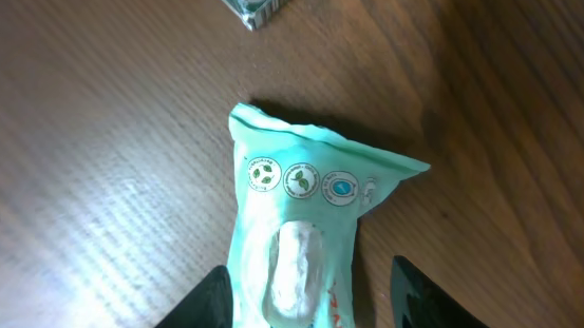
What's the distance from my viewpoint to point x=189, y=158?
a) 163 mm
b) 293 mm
a) 163 mm
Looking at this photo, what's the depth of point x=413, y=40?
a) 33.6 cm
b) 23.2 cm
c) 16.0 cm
c) 16.0 cm
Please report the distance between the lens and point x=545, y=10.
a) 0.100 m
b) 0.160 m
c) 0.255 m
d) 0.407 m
b) 0.160 m
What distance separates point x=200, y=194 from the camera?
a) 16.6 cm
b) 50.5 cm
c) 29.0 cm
a) 16.6 cm
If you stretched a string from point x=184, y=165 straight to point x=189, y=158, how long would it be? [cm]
0.4 cm.
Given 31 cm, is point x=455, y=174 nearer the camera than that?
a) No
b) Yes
b) Yes
